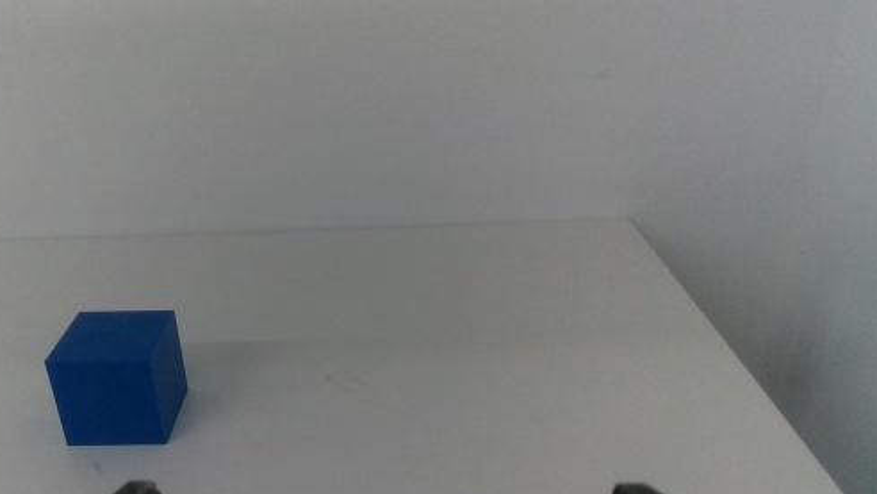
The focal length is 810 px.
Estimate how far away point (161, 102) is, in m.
0.608
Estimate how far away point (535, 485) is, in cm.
37.7
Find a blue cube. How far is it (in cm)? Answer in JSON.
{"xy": [116, 366], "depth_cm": 38.8}
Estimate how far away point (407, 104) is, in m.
0.606
